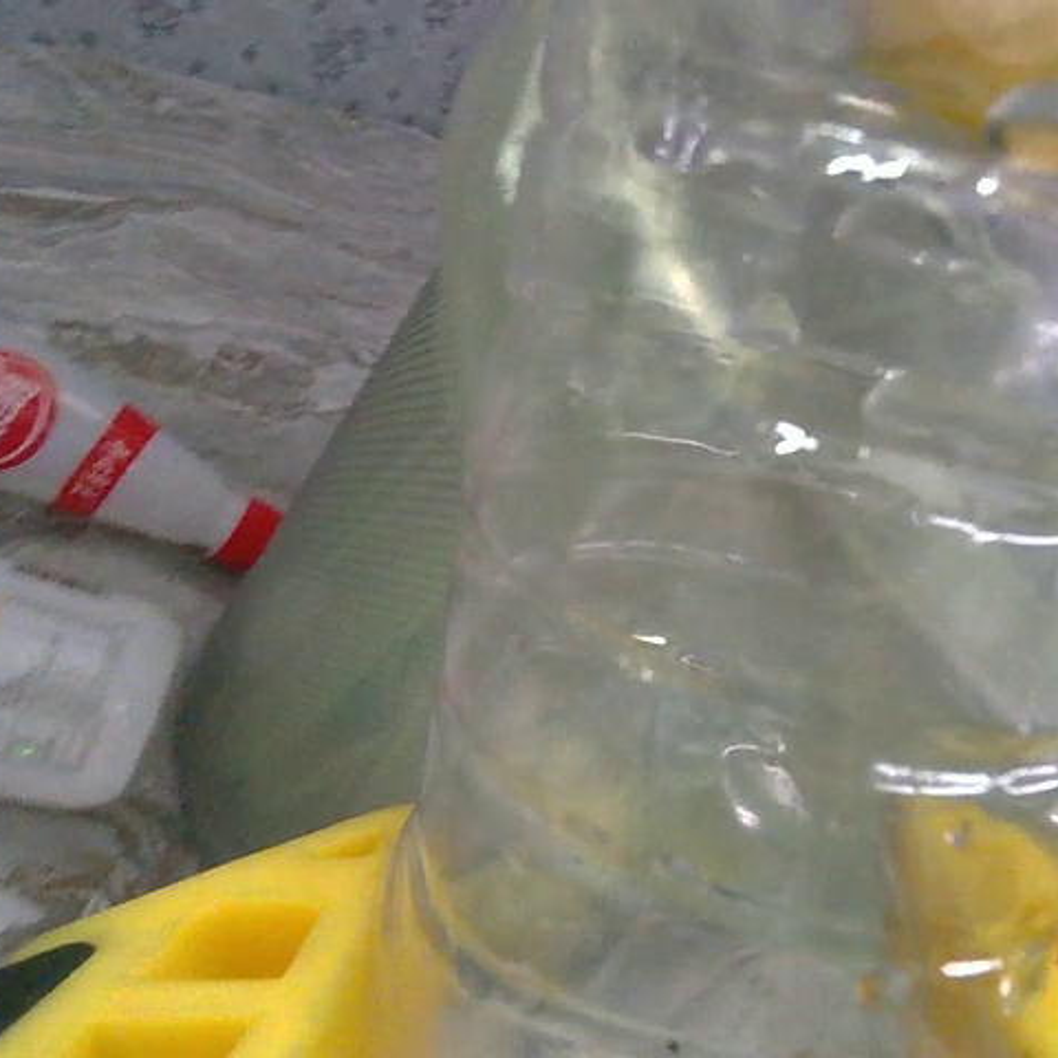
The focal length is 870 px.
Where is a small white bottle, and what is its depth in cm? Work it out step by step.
Pixel: (51, 673)
Endpoints: (7, 799), (60, 586)
Size in pixels = sqrt((60 - 7)^2 + (799 - 586)^2) = 219 px
Physical size: about 6.2 cm
Depth = focal length * physical size / size in pixels = 870 * 6.2 / 219 = 24.6 cm
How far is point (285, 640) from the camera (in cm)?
26.0
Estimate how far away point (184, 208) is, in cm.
46.1
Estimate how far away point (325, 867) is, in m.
0.07
